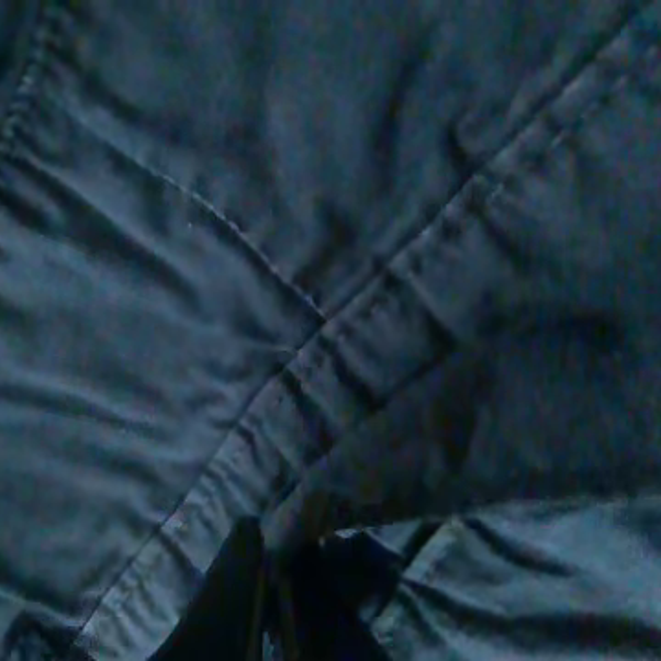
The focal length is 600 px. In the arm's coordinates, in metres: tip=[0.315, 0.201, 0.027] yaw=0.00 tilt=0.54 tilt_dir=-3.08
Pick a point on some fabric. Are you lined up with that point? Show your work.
Fabric: at (237, 276)
Where the gripper would land: (324, 476)
Error right in the image ~ -0.023 m
Error up in the image ~ 0.032 m
Image right, in the arm's axes = (cos(yaw), sin(yaw)) = (cos(0.00), sin(0.00)) = (1.000, 0.000)
Image up, in the arm's axes = (-sin(yaw), cos(yaw)) = (0.000, 1.000)
Move = error right * image right + error up * image up = -0.023 * (1.000, 0.000) + 0.032 * (0.000, 1.000) = (-0.023, 0.032) m
Goal = tip + move = (0.315, 0.201) + (-0.023, 0.032) = (0.292, 0.233) m
Distance to move = sqrt((-0.023)**2 + 0.032**2) = 0.039 m
Lined up (within 0.02 m)? 0.039 >= 0.02, so no
